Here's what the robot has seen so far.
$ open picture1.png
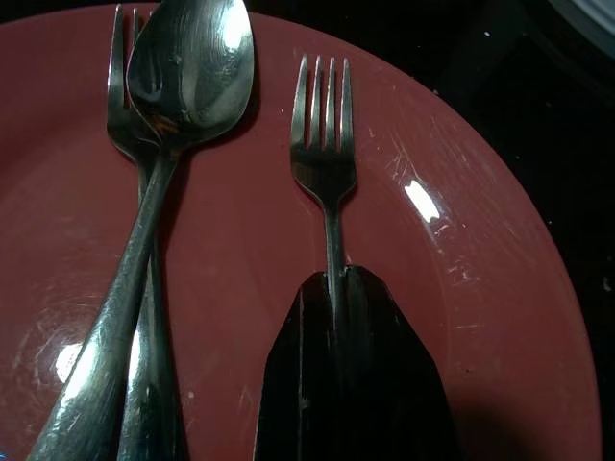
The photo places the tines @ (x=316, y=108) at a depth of 12.6 cm.
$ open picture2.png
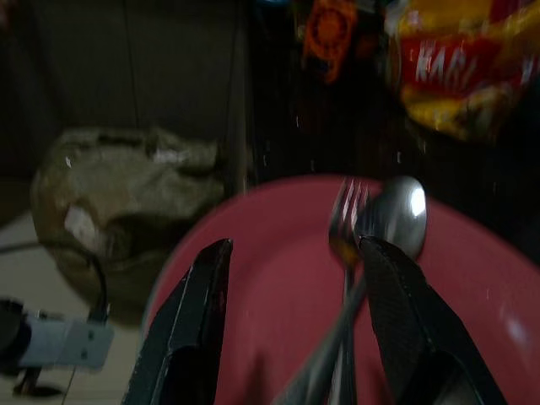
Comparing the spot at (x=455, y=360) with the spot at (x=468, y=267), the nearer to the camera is the spot at (x=455, y=360).
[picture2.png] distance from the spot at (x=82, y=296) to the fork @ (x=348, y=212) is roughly 97.1 cm
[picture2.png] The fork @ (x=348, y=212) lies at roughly 20.5 cm from the camera.
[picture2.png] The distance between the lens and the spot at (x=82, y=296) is 94.0 cm.
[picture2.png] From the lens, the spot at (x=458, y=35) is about 34.6 cm away.
